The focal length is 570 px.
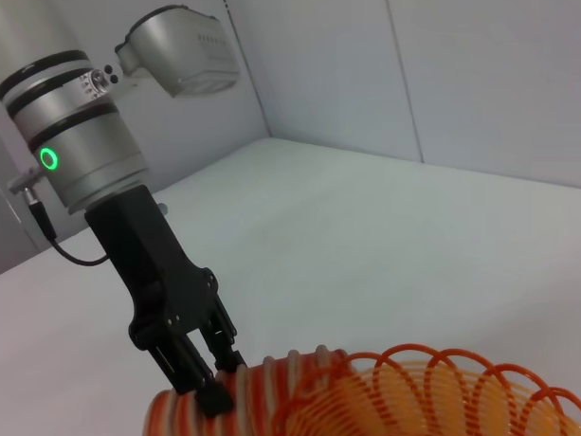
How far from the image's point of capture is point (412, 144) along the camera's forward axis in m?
0.708

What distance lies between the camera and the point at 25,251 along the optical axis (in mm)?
1013

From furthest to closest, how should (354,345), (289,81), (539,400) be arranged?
(289,81), (354,345), (539,400)

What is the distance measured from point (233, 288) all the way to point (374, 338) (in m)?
0.193

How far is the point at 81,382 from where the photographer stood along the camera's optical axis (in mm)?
528

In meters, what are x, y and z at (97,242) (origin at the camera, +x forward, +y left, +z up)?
(0.859, 0.287, -0.036)

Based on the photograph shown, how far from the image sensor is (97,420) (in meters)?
0.468

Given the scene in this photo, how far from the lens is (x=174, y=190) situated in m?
0.958

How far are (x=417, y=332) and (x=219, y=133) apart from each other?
71.2 centimetres

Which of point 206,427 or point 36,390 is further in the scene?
point 36,390

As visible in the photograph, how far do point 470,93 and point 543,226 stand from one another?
0.162m

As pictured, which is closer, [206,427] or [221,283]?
[206,427]

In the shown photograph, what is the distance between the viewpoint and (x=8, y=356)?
62.1 centimetres

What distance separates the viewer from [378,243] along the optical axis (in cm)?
56.6

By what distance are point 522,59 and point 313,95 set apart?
39.9 centimetres

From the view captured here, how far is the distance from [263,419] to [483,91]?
15.22 inches

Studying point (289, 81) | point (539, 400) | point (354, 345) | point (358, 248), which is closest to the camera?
point (539, 400)

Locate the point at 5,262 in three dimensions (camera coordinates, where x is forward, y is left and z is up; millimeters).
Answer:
(1003, 491, -76)

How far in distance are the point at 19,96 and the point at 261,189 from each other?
0.520 meters

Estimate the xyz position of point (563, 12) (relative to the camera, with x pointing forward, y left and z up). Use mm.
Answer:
(452, -214, 161)

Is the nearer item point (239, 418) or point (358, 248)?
point (239, 418)

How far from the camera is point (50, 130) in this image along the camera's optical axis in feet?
1.036

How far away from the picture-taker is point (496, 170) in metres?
0.603
